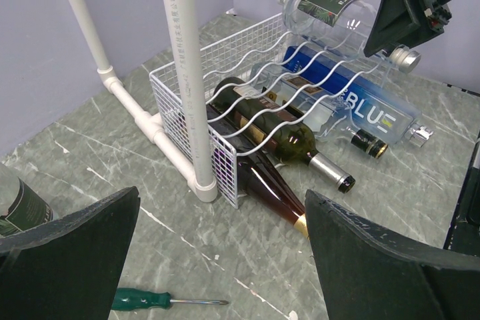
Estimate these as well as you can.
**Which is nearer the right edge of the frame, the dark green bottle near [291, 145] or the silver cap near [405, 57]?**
the silver cap

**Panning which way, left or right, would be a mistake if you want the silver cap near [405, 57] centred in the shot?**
left

